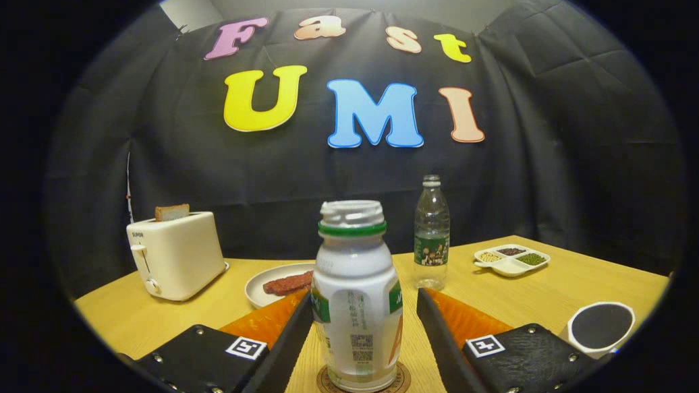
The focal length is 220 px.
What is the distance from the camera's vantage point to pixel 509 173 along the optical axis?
730 millimetres

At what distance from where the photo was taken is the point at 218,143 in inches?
25.33

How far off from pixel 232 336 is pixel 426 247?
0.309 m

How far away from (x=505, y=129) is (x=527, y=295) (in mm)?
805

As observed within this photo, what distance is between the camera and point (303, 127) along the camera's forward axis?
0.682 metres

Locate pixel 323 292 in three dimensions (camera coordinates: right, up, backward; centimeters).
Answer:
(-1.4, -5.7, -10.4)

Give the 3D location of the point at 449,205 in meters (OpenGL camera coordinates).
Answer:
(0.353, -0.034, -0.731)

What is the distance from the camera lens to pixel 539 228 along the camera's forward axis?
2.238 feet

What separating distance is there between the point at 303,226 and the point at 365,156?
323 millimetres

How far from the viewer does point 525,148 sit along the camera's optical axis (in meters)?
0.714

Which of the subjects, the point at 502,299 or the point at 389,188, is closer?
the point at 502,299

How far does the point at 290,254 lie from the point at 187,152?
0.557 meters

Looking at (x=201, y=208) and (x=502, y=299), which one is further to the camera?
(x=201, y=208)

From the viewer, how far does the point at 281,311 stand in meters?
0.107

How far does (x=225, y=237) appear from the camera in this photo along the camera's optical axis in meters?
0.653

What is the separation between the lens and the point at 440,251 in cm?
32.0

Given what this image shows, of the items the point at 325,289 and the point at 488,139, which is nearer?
the point at 325,289

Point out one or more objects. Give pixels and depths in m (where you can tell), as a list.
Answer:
- white juice bottle [356, 305]: 0.099 m
- white plate [262, 294]: 0.322 m
- white cup [602, 327]
- white toaster [175, 257]
- clear water bottle [431, 233]
